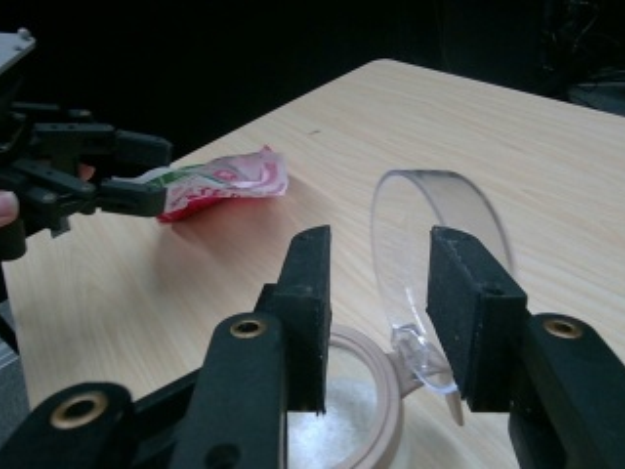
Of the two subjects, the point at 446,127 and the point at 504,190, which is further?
the point at 446,127

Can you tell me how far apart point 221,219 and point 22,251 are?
174 mm

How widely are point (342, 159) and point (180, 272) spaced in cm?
21.5

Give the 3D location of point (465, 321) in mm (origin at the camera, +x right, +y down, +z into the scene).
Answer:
(30, 17, 79)

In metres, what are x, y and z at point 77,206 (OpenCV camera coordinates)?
(-0.150, -0.018, 0.282)

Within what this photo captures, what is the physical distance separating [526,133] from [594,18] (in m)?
1.582

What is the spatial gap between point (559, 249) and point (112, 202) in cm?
33.0

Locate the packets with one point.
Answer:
[225,180]

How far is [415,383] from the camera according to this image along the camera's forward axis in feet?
0.589

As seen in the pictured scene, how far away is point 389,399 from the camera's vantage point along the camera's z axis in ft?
0.564

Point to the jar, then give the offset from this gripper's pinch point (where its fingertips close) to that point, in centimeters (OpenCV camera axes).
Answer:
(352, 411), offset (0.2, 7.5, 8.6)

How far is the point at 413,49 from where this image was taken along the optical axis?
1.487 metres

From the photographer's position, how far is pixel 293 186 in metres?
0.467

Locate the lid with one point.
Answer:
(440, 210)

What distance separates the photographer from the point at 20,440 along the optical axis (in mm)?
54

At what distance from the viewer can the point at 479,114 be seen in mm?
491

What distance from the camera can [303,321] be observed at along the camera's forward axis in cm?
7.5

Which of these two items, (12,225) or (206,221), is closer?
(12,225)

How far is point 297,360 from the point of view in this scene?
7.7cm

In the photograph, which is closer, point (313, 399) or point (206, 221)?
point (313, 399)
